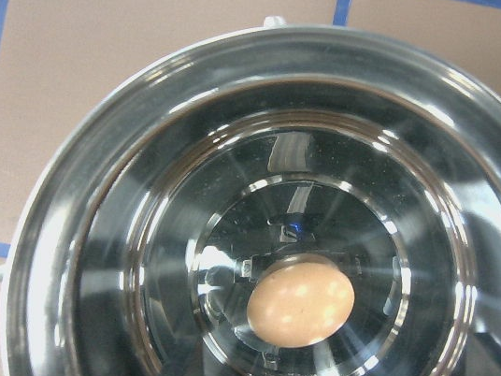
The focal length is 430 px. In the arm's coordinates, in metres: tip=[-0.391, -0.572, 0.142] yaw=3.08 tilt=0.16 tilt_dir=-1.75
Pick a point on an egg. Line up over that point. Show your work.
Egg: at (299, 300)
Spot straight below the gripper: (319, 303)
Error right in the picture ≈ -0.010 m
Error up in the picture ≈ 0.001 m
Picture right, in the arm's axes = (cos(yaw), sin(yaw)) = (cos(3.08), sin(3.08)) = (-0.998, 0.062)
Picture up, in the arm's axes = (-sin(yaw), cos(yaw)) = (-0.062, -0.998)
Move = error right · picture right + error up · picture up = -0.010 · (-0.998, 0.062) + 0.001 · (-0.062, -0.998) = (0.010, -0.002) m
Goal = tip + move = (-0.391, -0.572) + (0.010, -0.002) = (-0.381, -0.574) m
Distance to move = √(0.010² + (-0.002)²) = 0.010 m
Lined up to begin with (within 0.02 m)? 0.010 < 0.02, so yes
